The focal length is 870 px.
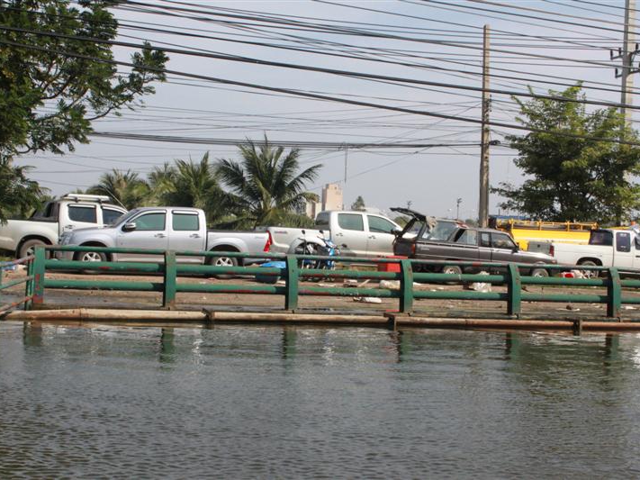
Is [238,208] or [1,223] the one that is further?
[238,208]

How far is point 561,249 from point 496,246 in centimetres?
348

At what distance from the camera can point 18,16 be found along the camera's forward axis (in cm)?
2140

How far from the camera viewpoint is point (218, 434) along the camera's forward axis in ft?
22.9

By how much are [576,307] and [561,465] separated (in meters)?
14.4

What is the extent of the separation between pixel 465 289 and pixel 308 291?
7856mm

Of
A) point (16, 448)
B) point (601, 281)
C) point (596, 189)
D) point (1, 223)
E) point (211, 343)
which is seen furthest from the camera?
point (596, 189)

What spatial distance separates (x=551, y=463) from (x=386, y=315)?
8.25m

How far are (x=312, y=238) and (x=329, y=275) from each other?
9114 millimetres

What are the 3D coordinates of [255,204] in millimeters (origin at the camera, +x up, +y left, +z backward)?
(1617, 2986, -40137)

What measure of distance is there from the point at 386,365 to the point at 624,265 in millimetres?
20757

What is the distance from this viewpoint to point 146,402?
8060mm

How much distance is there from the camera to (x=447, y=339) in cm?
1358

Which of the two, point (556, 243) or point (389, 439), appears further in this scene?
point (556, 243)

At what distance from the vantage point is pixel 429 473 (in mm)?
6154

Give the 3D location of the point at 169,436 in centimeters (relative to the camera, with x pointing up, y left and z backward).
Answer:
(-155, 119, -687)

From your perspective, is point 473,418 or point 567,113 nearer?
point 473,418

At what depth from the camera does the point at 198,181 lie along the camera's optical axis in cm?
4262

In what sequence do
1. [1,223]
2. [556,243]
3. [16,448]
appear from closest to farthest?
[16,448], [1,223], [556,243]

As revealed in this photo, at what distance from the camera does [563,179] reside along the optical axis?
3842 cm

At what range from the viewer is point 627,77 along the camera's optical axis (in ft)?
117

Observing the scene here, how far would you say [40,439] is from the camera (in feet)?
21.8

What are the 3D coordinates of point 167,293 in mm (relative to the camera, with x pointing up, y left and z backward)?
(-875, 2506, -14343)
